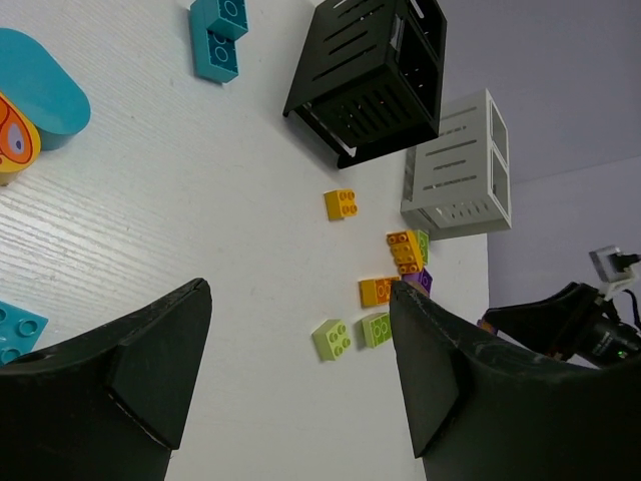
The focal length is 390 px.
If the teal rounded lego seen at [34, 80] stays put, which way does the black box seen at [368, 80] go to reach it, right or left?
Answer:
Left.
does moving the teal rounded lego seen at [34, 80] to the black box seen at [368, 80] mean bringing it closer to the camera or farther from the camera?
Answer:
Farther.
